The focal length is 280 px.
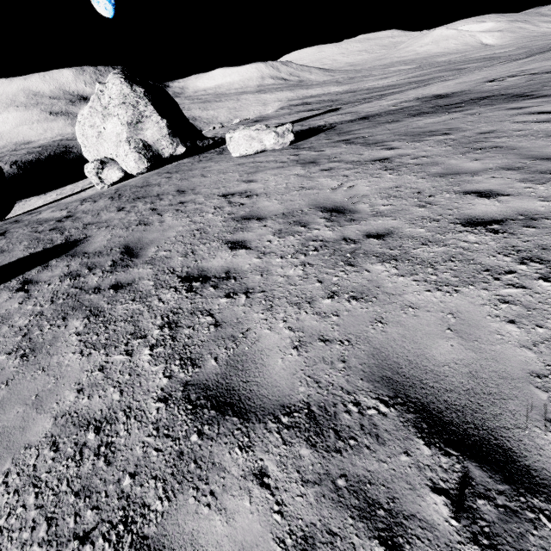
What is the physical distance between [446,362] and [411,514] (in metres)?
1.12

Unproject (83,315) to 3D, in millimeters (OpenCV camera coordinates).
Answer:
(-2750, 575, 3955)

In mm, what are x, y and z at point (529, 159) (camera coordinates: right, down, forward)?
(4735, -2162, 5145)

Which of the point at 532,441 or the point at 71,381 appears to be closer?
the point at 532,441

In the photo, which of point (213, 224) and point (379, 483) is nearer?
point (379, 483)

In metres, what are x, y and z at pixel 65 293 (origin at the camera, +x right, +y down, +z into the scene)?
(-3.53, 0.30, 4.64)

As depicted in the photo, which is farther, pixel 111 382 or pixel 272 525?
pixel 111 382

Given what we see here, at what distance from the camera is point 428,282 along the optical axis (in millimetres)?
3016

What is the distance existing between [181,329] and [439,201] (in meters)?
4.45

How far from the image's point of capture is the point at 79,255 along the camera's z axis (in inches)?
237

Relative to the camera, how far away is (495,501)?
151cm

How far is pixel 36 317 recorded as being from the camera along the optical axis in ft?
13.7

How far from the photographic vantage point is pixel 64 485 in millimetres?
2053

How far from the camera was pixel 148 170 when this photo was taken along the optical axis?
56.3 ft

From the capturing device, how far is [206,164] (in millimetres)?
13469

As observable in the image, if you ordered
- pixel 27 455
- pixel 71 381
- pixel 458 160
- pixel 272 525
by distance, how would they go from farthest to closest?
1. pixel 458 160
2. pixel 71 381
3. pixel 27 455
4. pixel 272 525

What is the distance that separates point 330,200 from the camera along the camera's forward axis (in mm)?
5641

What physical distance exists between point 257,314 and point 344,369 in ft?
3.93

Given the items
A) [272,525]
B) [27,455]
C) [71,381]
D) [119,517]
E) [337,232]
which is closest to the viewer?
[272,525]

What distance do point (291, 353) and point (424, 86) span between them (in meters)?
28.0

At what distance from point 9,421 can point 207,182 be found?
27.2 feet

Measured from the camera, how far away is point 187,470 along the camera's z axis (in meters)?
1.96

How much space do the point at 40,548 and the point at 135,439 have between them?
2.38 feet
